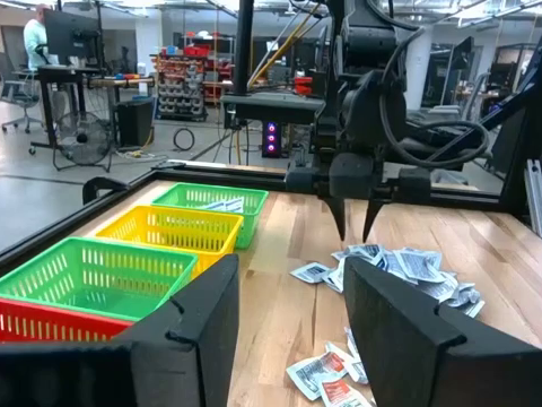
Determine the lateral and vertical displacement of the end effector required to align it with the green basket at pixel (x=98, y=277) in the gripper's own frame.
left 0.190 m, down 0.154 m

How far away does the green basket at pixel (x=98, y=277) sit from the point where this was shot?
0.400 m

